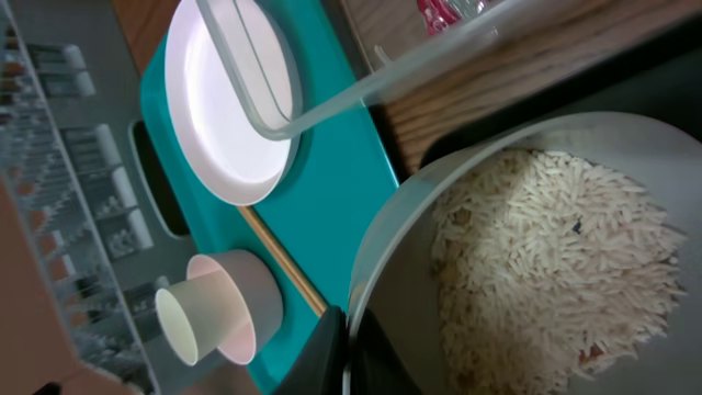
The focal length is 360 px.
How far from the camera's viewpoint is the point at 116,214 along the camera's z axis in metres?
0.402

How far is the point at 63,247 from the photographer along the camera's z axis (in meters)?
0.747

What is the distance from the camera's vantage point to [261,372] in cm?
42.5

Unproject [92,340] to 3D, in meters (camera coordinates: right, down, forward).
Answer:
(-0.533, 0.302, 0.736)

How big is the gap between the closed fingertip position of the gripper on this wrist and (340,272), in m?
0.207

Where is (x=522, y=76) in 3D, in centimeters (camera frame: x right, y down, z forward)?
(8.9, -6.1, 17.9)

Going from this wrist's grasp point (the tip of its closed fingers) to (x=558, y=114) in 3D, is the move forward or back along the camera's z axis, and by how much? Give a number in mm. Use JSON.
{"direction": "forward", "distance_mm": 76}

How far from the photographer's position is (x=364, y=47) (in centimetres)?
23.0

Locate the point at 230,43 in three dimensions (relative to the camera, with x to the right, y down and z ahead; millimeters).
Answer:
(-55, -72, 168)

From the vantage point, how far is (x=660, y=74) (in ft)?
0.475

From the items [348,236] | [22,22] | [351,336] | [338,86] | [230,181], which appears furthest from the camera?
[22,22]

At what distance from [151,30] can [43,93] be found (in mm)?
132

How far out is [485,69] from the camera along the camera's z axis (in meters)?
0.190

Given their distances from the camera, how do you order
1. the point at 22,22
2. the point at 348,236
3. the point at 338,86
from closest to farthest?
1. the point at 338,86
2. the point at 348,236
3. the point at 22,22

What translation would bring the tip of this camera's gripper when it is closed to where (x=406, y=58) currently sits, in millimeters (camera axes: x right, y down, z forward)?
(19, -79, 20)

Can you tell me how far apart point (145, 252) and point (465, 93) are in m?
0.388

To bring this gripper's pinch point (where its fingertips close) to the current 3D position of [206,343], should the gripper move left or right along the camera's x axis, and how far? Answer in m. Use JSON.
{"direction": "left", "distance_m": 0.127}

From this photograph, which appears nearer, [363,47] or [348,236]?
[363,47]

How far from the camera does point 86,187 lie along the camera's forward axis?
386 mm

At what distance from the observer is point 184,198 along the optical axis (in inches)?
16.83

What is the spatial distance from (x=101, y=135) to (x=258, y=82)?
0.339 m

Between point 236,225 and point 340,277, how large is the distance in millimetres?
147

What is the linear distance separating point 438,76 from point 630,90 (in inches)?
3.60

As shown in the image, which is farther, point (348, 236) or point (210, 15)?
point (348, 236)

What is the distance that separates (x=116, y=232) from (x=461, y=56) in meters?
0.399

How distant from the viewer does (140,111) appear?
0.437m

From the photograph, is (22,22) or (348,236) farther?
(22,22)
